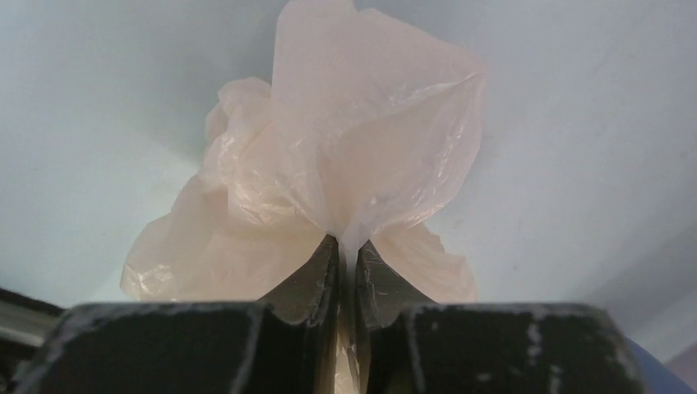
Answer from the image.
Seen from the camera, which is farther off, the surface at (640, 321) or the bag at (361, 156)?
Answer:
the surface at (640, 321)
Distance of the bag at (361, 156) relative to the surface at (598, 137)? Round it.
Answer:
approximately 26 cm
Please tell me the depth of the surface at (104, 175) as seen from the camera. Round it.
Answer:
approximately 21 cm
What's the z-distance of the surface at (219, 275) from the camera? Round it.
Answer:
approximately 15 cm
